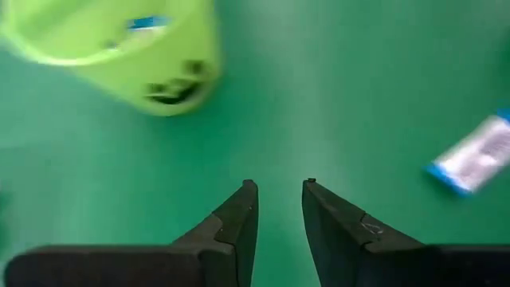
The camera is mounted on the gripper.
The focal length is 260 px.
Input: How far ahead of the fingertips is the blue-and-white bar located at [476, 155], measured along the gripper's pointing direction, in cm? Write numbers in words.
Output: Ten centimetres.
Input: In image terms, is the blue-and-white bar located at [476, 155] left of the end effector?
Output: Nope.
